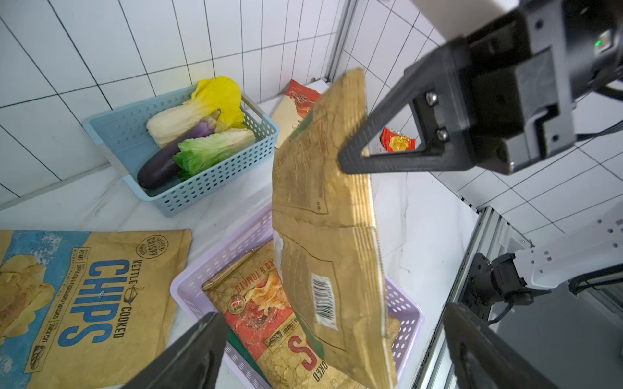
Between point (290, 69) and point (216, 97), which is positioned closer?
point (216, 97)

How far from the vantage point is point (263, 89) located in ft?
2.160

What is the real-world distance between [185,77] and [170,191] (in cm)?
25.1

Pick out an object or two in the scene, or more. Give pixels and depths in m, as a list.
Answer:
- blue basket (216, 181): 0.456 m

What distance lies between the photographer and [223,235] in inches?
17.07

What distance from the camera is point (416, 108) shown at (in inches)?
4.79

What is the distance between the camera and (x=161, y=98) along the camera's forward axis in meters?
0.452

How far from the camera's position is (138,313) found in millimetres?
326

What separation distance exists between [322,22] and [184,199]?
60.9 centimetres

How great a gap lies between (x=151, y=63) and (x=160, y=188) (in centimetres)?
22.0

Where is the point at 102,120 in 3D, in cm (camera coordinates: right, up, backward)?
(-40.3, 12.9, -40.0)

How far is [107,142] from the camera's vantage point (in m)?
0.424

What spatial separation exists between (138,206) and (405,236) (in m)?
0.590

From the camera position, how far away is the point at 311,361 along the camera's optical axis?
0.341 metres

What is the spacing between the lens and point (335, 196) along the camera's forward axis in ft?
0.459

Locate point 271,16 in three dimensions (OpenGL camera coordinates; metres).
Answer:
(-0.121, 0.401, -0.520)

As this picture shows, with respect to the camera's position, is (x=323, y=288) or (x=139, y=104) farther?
(x=139, y=104)
